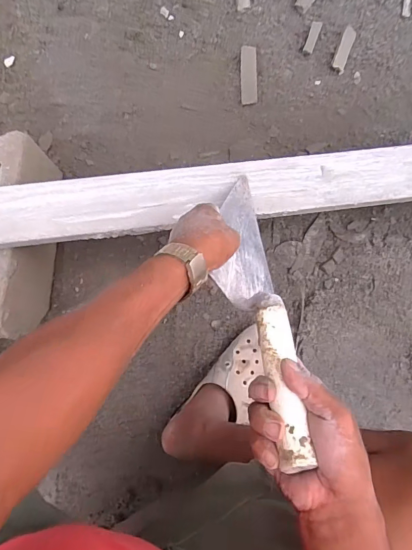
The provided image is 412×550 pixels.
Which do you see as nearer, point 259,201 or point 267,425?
point 267,425

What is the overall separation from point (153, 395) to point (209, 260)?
16.93 inches

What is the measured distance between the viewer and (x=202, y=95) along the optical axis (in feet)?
2.426

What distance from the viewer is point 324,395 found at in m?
0.307

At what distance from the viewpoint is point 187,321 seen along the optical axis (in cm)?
71.8

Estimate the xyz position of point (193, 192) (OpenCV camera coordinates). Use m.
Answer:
(-0.018, -0.115, 0.520)

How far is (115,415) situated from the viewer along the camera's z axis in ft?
2.292

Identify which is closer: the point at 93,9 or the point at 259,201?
the point at 259,201

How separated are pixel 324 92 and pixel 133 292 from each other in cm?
65.7

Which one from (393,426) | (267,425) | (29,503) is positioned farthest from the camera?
(393,426)

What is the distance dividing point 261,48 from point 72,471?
2.910ft

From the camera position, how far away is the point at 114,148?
0.745 meters

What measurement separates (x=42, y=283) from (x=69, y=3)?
534 mm

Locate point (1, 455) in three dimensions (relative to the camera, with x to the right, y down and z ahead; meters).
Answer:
(-0.119, 0.104, 0.217)

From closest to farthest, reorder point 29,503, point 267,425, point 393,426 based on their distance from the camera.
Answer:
point 267,425, point 29,503, point 393,426

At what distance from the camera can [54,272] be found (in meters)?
0.716

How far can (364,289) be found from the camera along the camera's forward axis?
736 mm

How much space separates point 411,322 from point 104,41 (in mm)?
807

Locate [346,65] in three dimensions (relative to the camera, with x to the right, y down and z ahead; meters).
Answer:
(0.283, -0.423, 0.758)

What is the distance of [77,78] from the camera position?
720 millimetres

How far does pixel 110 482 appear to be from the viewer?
68.3cm

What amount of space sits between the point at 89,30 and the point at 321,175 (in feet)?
1.757
